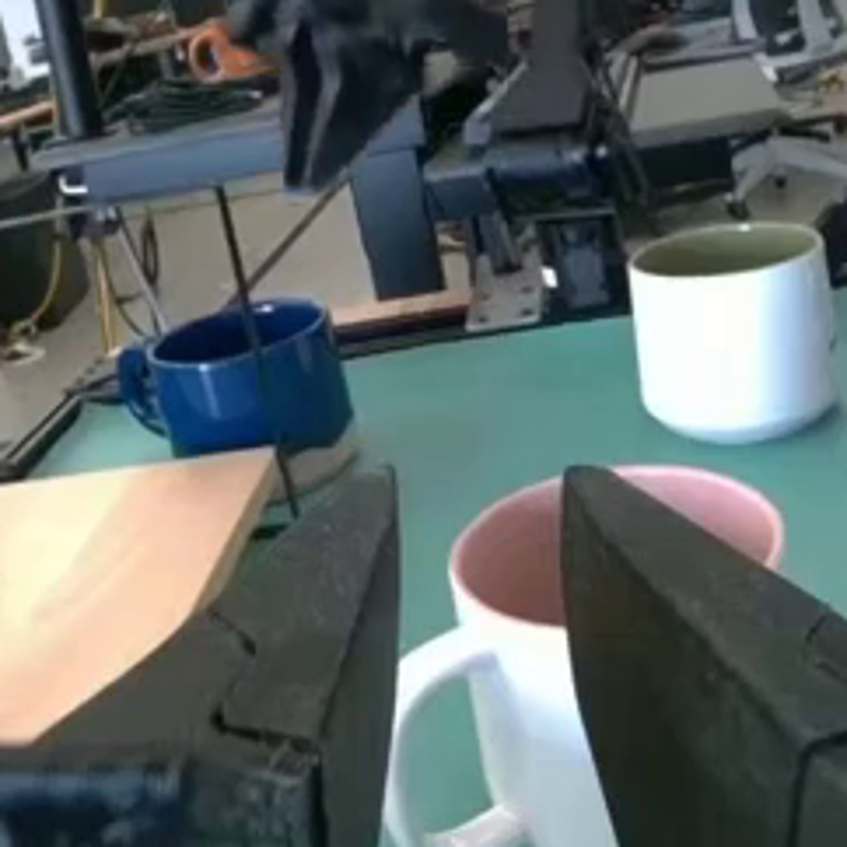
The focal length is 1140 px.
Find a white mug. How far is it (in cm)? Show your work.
Pixel: (729, 281)
Edge pixels: (640, 344), (834, 324)
Span in pixels = sqrt((834 - 640)**2 + (344 - 324)**2) = 195 px
Real span ~ 9.5 cm
Depth = focal length * real span / span in pixels = 1140 * 9.5 / 195 = 55.5 cm
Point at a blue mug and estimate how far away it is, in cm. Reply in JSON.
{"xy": [222, 407], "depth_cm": 60.1}
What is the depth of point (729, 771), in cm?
6.9
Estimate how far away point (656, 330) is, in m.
0.574
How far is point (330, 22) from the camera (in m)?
0.547
